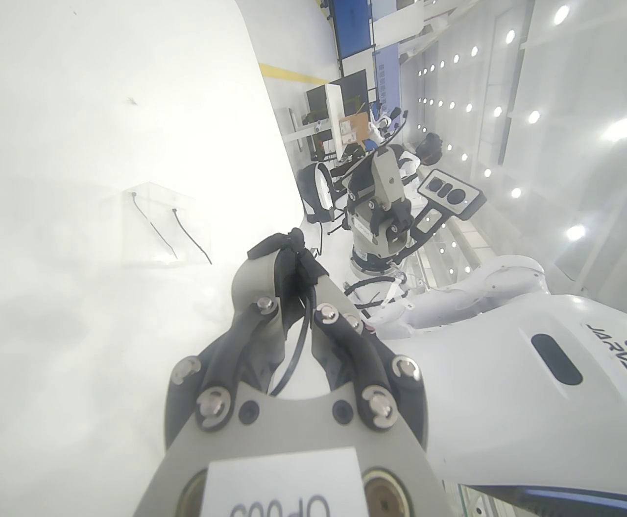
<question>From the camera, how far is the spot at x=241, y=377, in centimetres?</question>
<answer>Approximately 7.2 centimetres</answer>
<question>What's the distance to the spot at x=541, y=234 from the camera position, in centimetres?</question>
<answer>Approximately 393.9 centimetres</answer>
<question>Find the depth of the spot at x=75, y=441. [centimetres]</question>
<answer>Approximately 19.8 centimetres</answer>
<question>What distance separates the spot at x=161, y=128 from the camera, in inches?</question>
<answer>Approximately 12.4 inches</answer>
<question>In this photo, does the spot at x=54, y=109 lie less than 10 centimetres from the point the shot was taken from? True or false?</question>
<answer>False</answer>
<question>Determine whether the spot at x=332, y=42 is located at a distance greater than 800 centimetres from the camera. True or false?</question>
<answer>False</answer>
